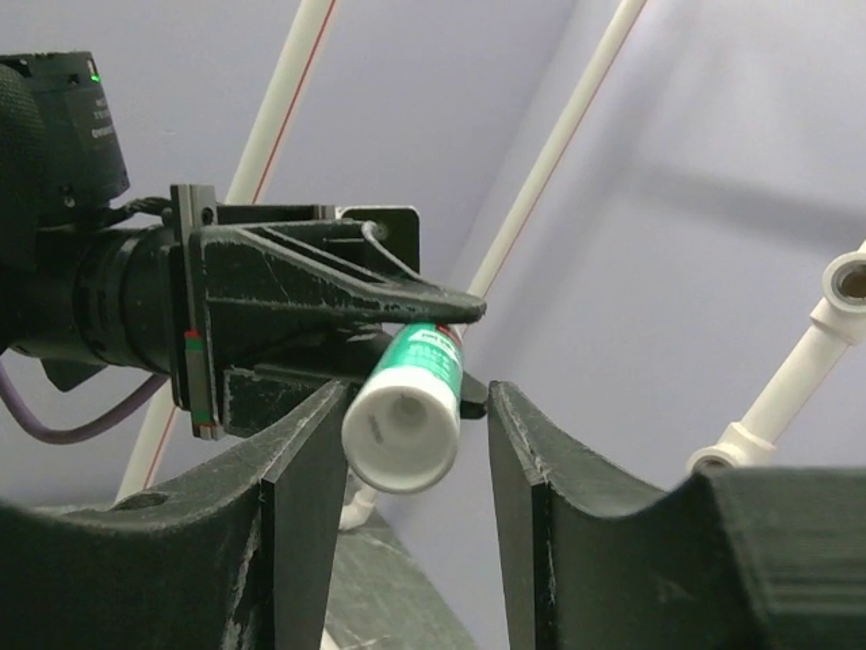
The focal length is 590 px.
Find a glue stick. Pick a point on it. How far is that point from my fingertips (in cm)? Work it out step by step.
Where the fingertips would meet: at (420, 396), depth ≈ 14.9 cm
Glue stick: at (402, 416), depth ≈ 9.8 cm
Forward = object depth − fingertip depth = 9.8 − 14.9 = -5.1 cm
Right of the fingertips ≈ -0.1 cm
Down from the fingertips ≈ -0.3 cm
Distance = √(forward² + right² + down²) = √((-5.1)² + (-0.1)² + (-0.3)²) = 5.1 cm
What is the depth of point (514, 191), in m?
0.86
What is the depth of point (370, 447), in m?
0.10
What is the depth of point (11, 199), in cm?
19.9
